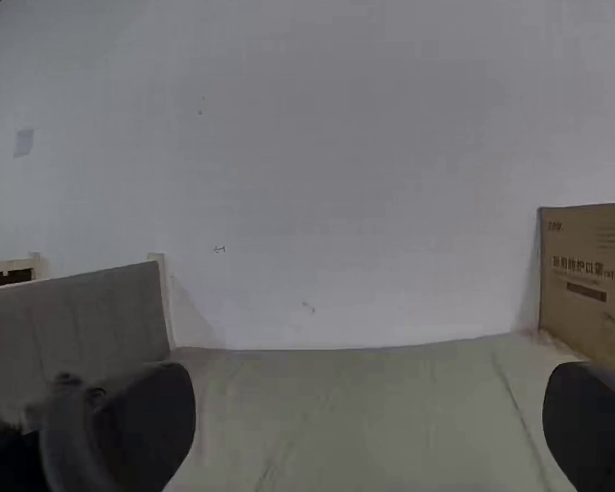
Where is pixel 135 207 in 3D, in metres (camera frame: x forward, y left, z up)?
(1.204, 0.725, 0.142)

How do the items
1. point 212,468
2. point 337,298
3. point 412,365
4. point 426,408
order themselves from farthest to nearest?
point 337,298 > point 412,365 > point 426,408 > point 212,468

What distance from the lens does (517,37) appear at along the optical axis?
0.92 m

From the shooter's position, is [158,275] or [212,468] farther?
[158,275]

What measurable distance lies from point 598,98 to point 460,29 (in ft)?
2.39

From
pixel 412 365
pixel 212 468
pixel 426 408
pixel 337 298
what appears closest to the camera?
pixel 212 468

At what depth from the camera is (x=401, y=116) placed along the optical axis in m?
1.04

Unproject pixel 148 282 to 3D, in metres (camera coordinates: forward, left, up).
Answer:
(1.095, 0.593, -0.140)

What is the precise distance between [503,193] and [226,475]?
120.7cm

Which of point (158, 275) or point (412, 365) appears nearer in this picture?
point (412, 365)

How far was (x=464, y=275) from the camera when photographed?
1055 mm

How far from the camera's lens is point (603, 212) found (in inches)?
24.30

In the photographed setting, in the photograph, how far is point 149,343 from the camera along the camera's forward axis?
103.6 centimetres

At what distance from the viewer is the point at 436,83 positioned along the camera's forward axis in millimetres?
1009

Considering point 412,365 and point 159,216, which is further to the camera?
point 159,216

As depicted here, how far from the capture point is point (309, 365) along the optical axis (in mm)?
994

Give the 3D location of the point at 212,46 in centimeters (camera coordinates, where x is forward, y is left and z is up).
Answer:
(112.3, 43.7, 81.4)

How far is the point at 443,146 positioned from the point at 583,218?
1.834 ft

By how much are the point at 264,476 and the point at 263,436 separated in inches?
5.12

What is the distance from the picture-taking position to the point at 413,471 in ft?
1.50

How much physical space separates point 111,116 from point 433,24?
56.99 inches

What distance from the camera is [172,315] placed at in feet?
3.98

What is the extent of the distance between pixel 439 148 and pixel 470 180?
0.17 meters
